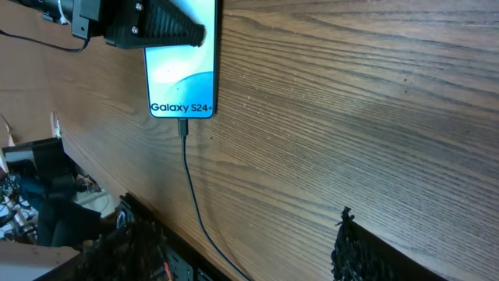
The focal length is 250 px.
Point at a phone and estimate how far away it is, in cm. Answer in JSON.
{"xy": [181, 65], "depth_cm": 27.2}
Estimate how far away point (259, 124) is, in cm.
27.5
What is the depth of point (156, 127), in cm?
40.9
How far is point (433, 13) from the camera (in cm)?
16.3
